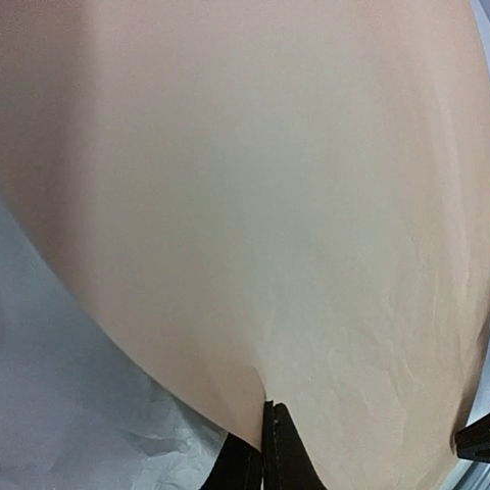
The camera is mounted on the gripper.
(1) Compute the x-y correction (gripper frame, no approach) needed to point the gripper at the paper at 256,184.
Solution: left 0.5 cm; up 4.6 cm
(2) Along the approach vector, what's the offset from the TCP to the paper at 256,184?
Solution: 7.6 cm
